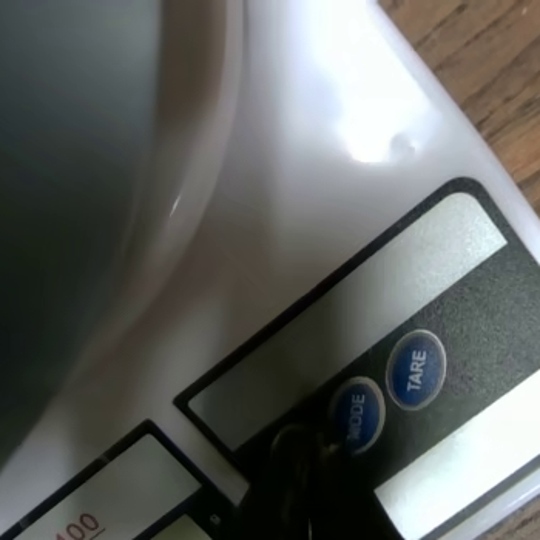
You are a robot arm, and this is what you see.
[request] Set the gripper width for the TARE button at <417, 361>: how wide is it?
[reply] roughly 1.1 cm
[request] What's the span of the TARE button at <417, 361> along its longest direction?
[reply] roughly 1.5 cm
